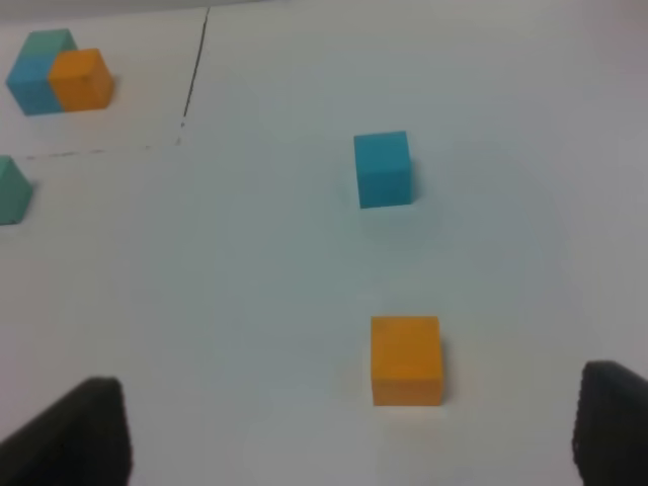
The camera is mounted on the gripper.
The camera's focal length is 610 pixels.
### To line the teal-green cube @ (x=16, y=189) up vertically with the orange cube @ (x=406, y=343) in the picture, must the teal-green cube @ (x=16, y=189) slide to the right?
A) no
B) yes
B)

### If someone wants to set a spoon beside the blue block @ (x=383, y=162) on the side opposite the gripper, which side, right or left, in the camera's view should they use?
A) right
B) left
A)

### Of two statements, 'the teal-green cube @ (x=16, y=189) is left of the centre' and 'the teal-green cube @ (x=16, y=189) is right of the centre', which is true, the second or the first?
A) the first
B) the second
A)

